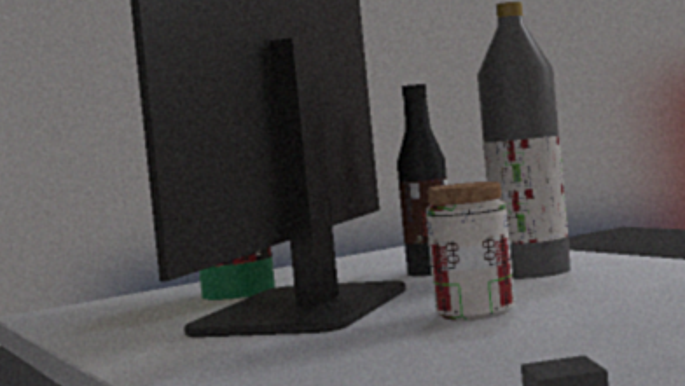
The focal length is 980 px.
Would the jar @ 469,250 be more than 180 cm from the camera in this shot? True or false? false
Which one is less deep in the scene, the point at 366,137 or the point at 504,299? the point at 504,299
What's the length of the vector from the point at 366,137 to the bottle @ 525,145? 24.0 cm
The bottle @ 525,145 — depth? 107.1 cm
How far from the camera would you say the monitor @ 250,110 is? 95.1 cm
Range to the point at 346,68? 119.2 cm
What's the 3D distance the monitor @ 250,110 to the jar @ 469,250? 24.9 cm
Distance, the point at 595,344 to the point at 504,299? 15.6 cm
